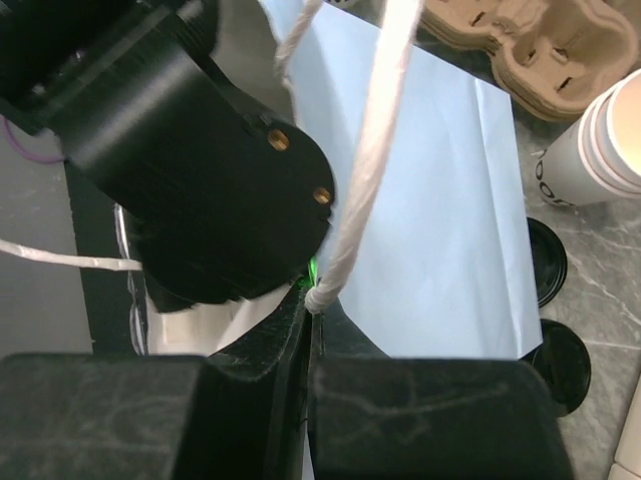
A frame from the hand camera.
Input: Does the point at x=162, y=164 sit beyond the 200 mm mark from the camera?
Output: Nope.
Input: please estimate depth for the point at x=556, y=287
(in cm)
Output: 37.0 cm.
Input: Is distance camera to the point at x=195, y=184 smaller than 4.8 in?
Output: Yep.
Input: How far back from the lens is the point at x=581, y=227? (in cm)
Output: 39.0 cm.
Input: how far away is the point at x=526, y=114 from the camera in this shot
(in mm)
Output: 404 mm.
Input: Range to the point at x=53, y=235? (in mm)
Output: 429 mm.
